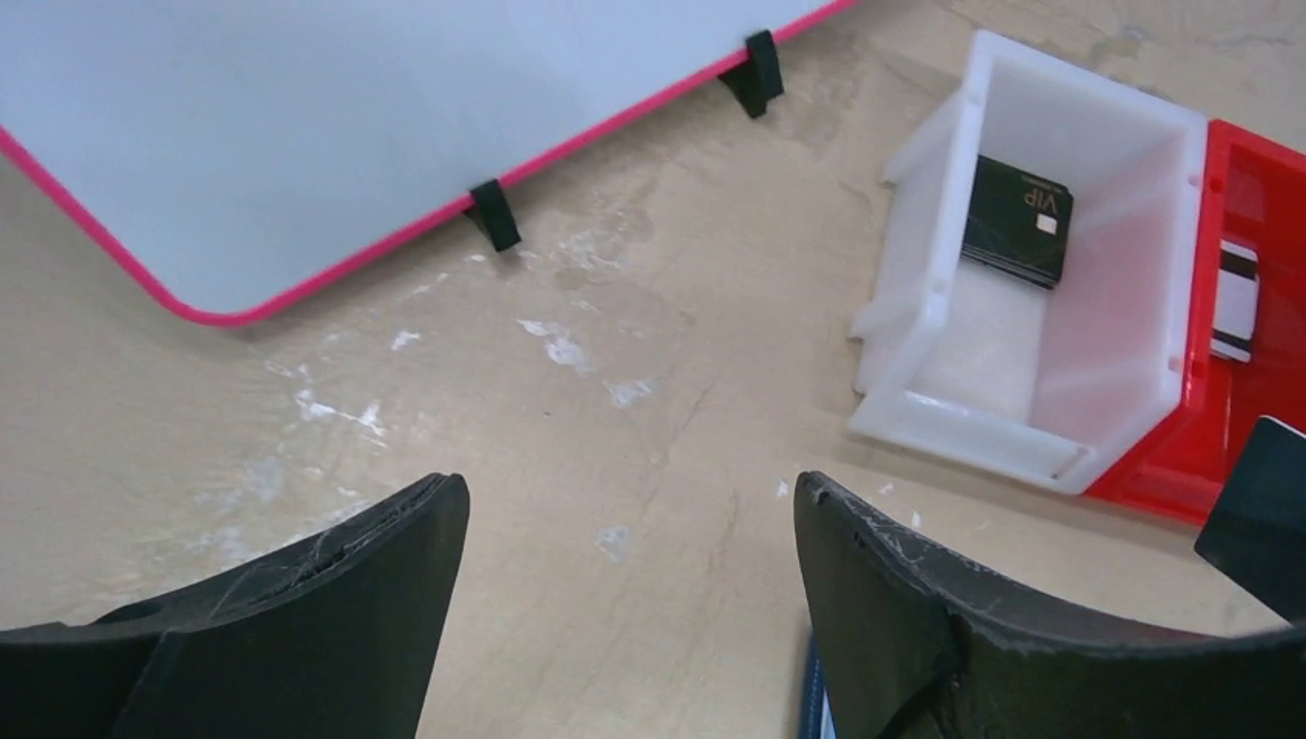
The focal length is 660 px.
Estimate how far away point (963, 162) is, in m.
0.277
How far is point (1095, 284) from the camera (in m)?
0.331
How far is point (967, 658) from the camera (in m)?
0.067
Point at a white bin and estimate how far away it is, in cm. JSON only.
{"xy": [1021, 376], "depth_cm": 35.1}
